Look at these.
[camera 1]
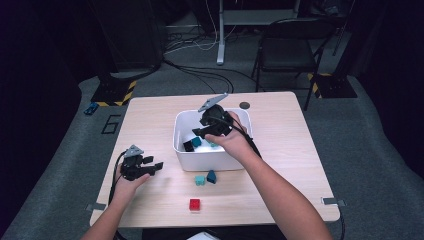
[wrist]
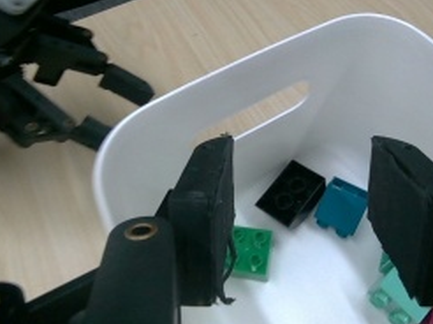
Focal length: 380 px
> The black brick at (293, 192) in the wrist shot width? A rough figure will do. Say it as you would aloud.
Forty-six millimetres
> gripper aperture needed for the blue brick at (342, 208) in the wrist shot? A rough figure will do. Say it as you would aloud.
Thirty-three millimetres
